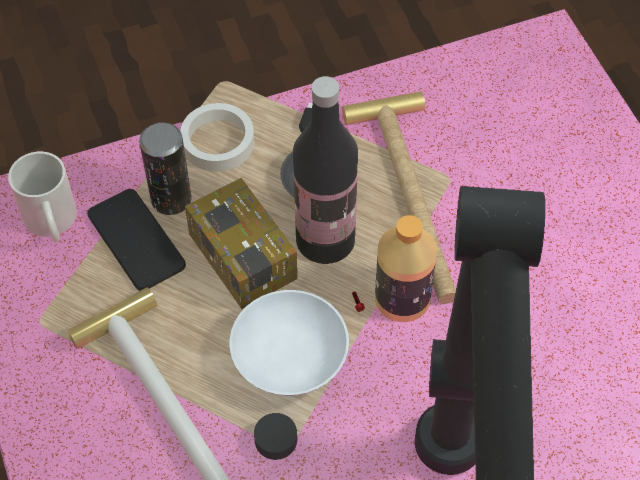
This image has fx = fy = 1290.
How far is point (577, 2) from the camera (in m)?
3.018
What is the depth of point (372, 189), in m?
1.701
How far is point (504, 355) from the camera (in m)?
1.002
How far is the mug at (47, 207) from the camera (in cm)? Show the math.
True size ≈ 12.0 cm
Endpoints: (29, 153), (58, 240)
Size in the image = √((58 - 29)² + (240 - 153)²) = 92 px
Depth = focal length · true size / size in the image = 1290 · 12.0 / 92 = 168.3 cm
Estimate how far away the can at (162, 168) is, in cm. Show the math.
True size ≈ 5.2 cm
Endpoints: (145, 172), (186, 164)
Size in the image = √((186 - 145)² + (172 - 164)²) = 42 px
Depth = focal length · true size / size in the image = 1290 · 5.2 / 42 = 159.7 cm
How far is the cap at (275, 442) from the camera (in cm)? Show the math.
True size ≈ 5.3 cm
Endpoints: (275, 413), (275, 459)
Size in the image = 459 - 413 = 46 px
Depth = focal length · true size / size in the image = 1290 · 5.3 / 46 = 148.6 cm
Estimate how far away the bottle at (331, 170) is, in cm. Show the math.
True size ≈ 7.4 cm
Endpoints: (293, 170), (357, 170)
Size in the image = 357 - 293 = 64 px
Depth = focal length · true size / size in the image = 1290 · 7.4 / 64 = 149.2 cm
